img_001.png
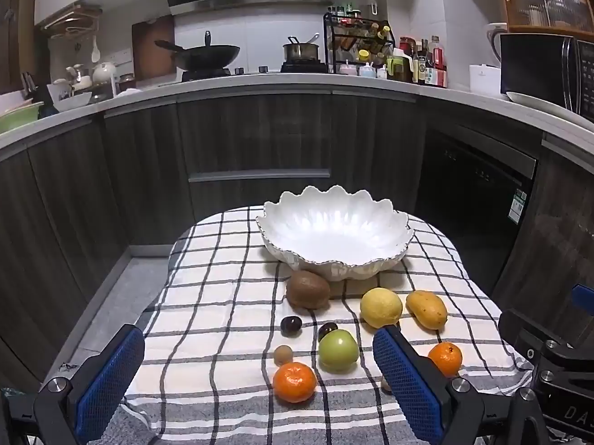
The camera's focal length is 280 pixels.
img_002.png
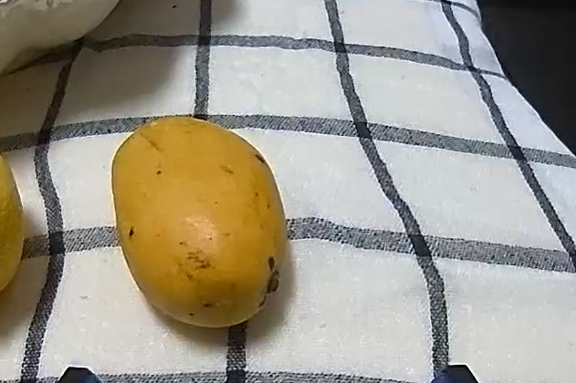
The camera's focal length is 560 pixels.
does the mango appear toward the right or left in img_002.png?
Left
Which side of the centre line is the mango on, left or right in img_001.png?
Right
